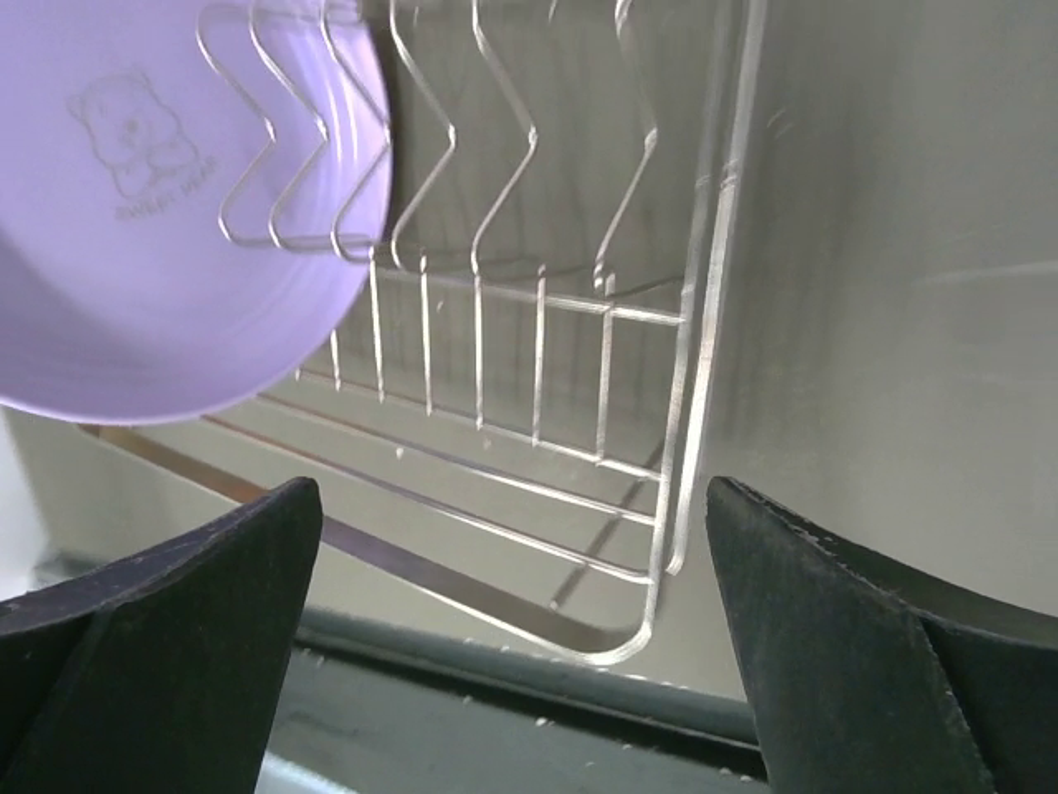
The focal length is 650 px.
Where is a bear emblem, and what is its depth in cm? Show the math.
Pixel: (138, 136)
Opposite edges: (94, 153), (168, 106)
Size in pixels = sqrt((168 - 94)^2 + (153 - 106)^2) = 88 px
True size ≈ 3.0 cm
Depth = focal length * true size / size in pixels = 650 * 3.0 / 88 = 22.2 cm
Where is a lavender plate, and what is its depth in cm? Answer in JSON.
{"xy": [141, 321], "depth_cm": 23.7}
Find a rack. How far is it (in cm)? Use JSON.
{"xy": [516, 371], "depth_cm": 30.4}
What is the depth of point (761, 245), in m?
0.233
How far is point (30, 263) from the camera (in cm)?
21.0
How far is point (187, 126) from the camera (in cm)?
23.2
